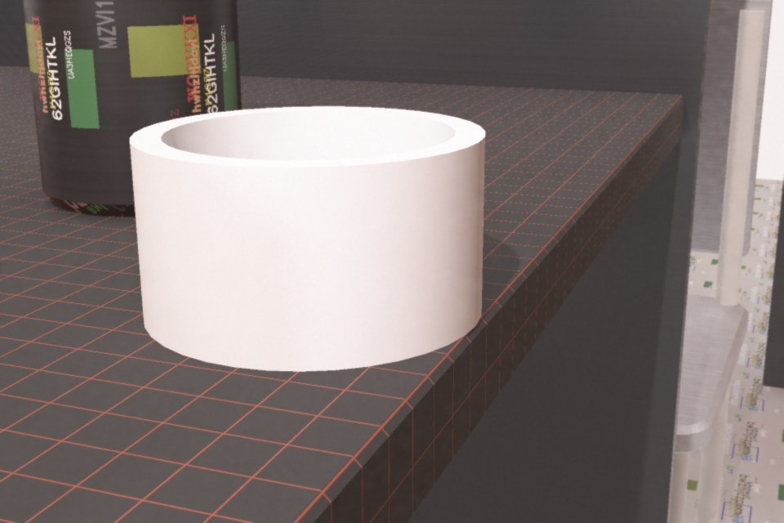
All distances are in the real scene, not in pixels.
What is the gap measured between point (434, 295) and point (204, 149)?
0.284 feet

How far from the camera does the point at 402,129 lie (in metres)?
0.303

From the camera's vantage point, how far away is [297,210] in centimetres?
23.3

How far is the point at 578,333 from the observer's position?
76.4 centimetres

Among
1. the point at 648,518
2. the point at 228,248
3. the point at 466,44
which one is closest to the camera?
the point at 228,248

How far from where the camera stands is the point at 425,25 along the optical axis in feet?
2.438

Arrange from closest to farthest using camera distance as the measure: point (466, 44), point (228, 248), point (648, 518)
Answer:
point (228, 248) < point (466, 44) < point (648, 518)

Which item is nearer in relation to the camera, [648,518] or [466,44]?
[466,44]

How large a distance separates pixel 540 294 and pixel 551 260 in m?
0.017

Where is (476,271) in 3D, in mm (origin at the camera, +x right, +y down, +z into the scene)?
(22, 3, 268)

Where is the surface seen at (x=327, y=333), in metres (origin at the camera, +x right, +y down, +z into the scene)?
(-0.015, 0.017, 0.242)

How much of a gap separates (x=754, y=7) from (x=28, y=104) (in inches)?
34.77

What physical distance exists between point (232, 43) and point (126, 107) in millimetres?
49

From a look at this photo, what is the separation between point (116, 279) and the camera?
31.3 centimetres

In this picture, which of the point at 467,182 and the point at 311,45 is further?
the point at 311,45

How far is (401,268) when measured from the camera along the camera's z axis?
0.243 metres

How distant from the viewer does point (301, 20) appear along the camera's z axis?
0.776m

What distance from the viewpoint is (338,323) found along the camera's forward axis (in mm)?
241

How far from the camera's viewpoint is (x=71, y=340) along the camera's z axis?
0.264 meters

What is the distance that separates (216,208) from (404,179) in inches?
1.69

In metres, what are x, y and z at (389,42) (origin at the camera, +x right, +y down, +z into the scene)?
(-0.001, -0.157, 0.756)

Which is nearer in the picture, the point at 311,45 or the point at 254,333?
the point at 254,333

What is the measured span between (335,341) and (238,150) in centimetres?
8.7
